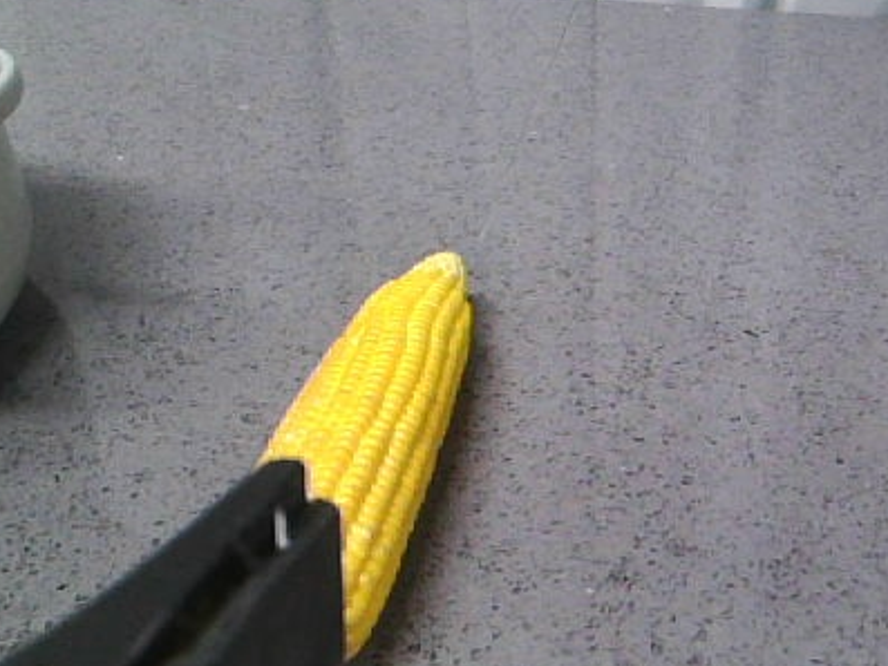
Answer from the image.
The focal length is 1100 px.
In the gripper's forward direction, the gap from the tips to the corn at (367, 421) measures 19 centimeters.
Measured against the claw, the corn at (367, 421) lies left.
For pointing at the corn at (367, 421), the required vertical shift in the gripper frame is down.
